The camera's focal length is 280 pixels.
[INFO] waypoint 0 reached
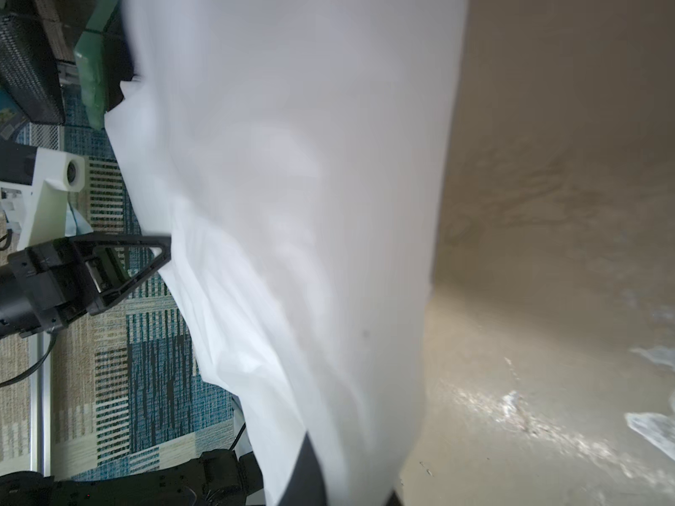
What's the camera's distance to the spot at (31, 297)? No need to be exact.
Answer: 24 cm
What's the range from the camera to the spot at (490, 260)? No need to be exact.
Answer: 22 cm
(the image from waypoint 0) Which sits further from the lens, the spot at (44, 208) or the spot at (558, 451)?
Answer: The spot at (44, 208)
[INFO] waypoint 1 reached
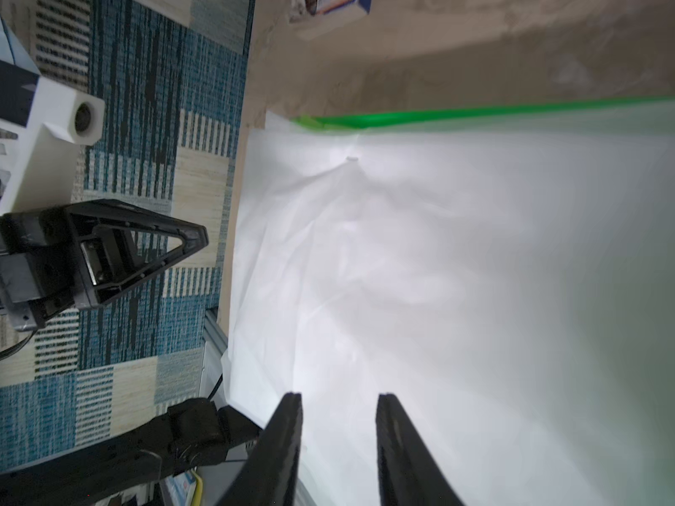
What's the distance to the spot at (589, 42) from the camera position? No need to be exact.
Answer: 19 cm
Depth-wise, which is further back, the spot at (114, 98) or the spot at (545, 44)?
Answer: The spot at (114, 98)
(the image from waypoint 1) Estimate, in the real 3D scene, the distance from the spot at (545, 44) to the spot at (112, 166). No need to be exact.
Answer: 67 cm
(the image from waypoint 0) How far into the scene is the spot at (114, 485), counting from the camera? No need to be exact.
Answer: 40 cm
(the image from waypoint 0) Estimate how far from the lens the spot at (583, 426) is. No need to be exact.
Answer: 18 cm
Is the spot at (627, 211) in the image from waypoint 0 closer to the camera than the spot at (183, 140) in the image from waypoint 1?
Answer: Yep
